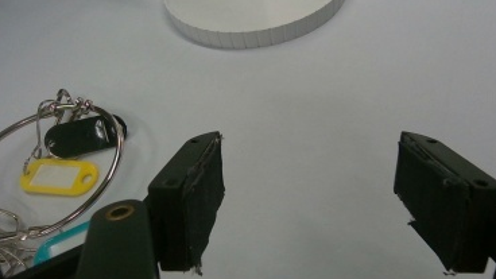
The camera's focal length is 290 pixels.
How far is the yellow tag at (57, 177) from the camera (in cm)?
18.1
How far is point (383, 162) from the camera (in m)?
0.17
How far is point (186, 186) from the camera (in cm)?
6.8
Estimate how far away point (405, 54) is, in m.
0.21
